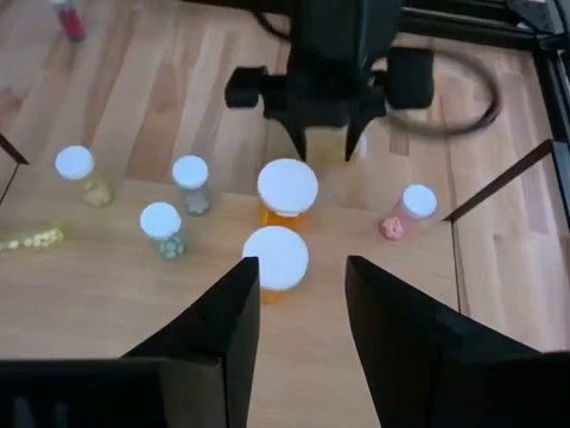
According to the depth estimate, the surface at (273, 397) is 28.6 centimeters from the camera.
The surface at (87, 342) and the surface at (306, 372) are 16.8 centimeters apart.
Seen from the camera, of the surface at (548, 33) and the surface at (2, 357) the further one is the surface at (548, 33).
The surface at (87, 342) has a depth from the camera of 28.7 centimeters.
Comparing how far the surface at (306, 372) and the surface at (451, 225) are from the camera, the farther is the surface at (451, 225).
